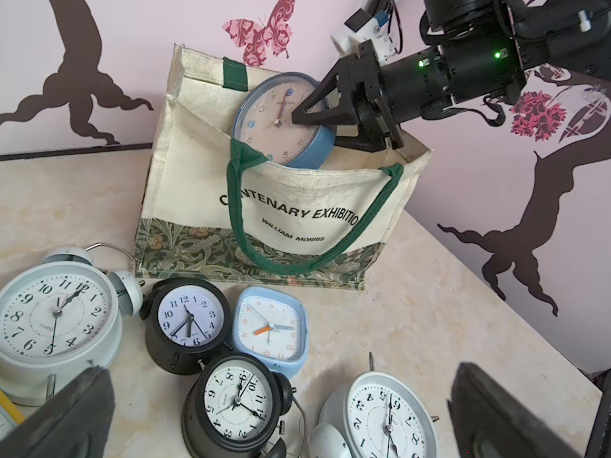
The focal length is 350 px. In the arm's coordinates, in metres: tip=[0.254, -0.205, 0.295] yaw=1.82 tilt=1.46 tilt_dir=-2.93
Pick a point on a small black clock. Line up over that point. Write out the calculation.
Small black clock: at (185, 311)
Where the gripper would land: below the picture
Gap right in the picture: about -0.024 m
Gap up in the picture: about 0.201 m
Picture right, in the arm's axes = (cos(yaw), sin(yaw)) = (cos(1.82), sin(1.82)) = (-0.247, 0.969)
Picture up, in the arm's axes = (-sin(yaw), cos(yaw)) = (-0.969, -0.247)
Move = gap right * picture right + gap up * picture up = -0.024 * (-0.247, 0.969) + 0.201 * (-0.969, -0.247) = (-0.189, -0.073) m
New position = tip + move = (0.254, -0.205) + (-0.189, -0.073) = (0.065, -0.278) m
Distance to move = sqrt((-0.189)^2 + (-0.073)^2) = 0.203 m
Lined up already (within 0.02 m)? 0.203 >= 0.02, so no
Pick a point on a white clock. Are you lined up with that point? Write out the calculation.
White clock: at (56, 324)
Where the gripper would land: below the picture
Gap right in the picture: about -0.134 m
Gap up in the picture: about 0.152 m
Picture right, in the arm's axes = (cos(yaw), sin(yaw)) = (cos(1.82), sin(1.82)) = (-0.247, 0.969)
Picture up, in the arm's axes = (-sin(yaw), cos(yaw)) = (-0.969, -0.247)
Move = gap right * picture right + gap up * picture up = -0.134 * (-0.247, 0.969) + 0.152 * (-0.969, -0.247) = (-0.114, -0.167) m
New position = tip + move = (0.254, -0.205) + (-0.114, -0.167) = (0.140, -0.372) m
Distance to move = sqrt((-0.114)^2 + (-0.167)^2) = 0.202 m
Lined up (within 0.02 m)? 0.202 >= 0.02, so no
